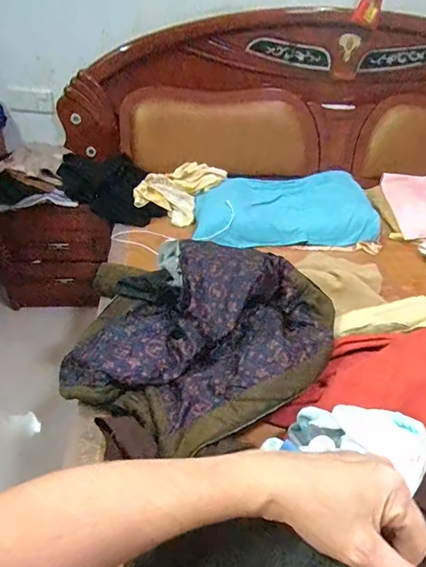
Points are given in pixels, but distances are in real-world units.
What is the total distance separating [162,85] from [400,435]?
1.508 metres

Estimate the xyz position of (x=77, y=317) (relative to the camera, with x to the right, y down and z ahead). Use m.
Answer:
(-0.599, 0.152, 1.902)

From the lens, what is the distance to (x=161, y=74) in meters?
1.680

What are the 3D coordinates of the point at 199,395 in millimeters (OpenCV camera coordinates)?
(-25, 212, 819)

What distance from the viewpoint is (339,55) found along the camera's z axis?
1.659 metres

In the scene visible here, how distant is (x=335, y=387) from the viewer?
2.891ft

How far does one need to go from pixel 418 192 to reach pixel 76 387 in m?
1.513

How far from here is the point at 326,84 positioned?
5.623 feet

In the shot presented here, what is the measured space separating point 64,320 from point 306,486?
176.0 centimetres

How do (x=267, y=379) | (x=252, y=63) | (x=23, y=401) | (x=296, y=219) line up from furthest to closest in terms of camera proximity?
(x=23, y=401) > (x=252, y=63) > (x=296, y=219) > (x=267, y=379)

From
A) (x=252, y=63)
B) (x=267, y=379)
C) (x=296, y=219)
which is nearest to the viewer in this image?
(x=267, y=379)

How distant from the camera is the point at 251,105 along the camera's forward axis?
5.783 ft

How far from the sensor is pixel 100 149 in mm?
1731

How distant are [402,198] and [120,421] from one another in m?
1.443

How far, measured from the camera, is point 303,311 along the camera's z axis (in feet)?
3.288

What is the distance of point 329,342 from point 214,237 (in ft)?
2.228

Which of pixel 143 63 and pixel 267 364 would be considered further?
pixel 143 63

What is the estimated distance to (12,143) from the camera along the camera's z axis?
175.7 centimetres

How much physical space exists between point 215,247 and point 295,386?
0.365 metres

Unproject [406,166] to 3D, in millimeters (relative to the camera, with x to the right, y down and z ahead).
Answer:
(837, -505, 1865)

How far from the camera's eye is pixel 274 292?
1028 millimetres

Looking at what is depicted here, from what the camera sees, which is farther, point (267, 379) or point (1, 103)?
point (1, 103)

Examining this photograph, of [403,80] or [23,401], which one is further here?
[23,401]
